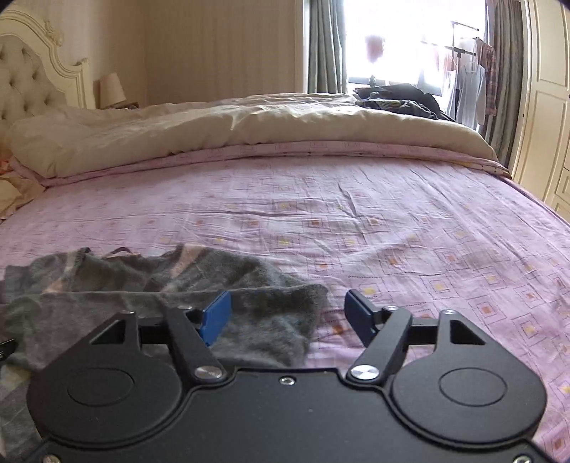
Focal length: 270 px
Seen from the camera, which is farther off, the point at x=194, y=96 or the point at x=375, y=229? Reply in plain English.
The point at x=194, y=96 is deeper.
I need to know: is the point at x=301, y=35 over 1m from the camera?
yes
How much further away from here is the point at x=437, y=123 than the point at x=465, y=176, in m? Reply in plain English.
It's 0.11m farther away.
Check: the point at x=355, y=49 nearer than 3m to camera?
yes
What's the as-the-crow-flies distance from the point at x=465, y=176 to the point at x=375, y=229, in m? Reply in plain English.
Roughly 0.41m in a straight line.
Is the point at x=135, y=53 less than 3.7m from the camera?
yes
